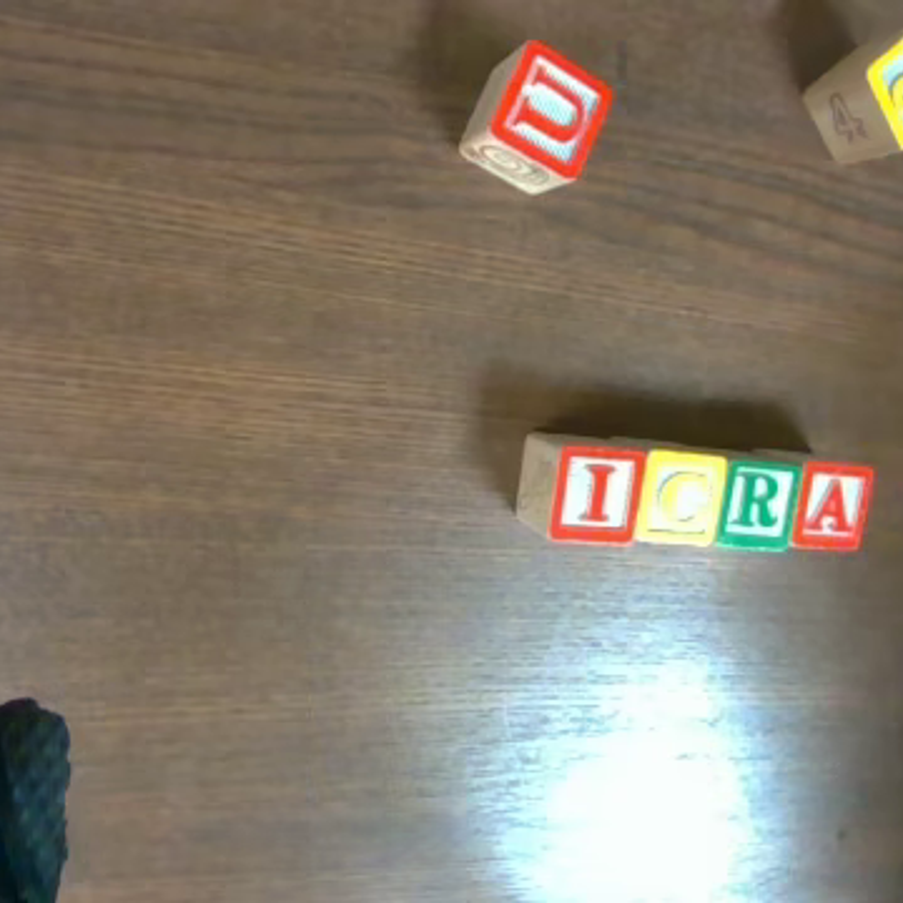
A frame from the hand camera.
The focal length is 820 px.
Tool tip moves 40 centimetres along its heading. Still short of the green cube afterwards? Reply YES or NO.
Answer: NO
Please report the left/right offset of the green cube from the gripper. No need to be exact. Write numbers in words.
Answer: Ten centimetres to the right
